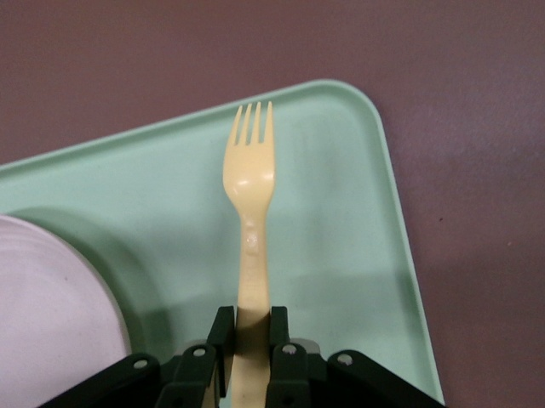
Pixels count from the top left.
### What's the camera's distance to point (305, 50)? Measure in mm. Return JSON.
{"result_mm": 207}

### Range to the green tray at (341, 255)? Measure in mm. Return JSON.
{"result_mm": 203}

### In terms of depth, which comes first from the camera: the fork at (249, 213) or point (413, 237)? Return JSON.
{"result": "fork at (249, 213)"}

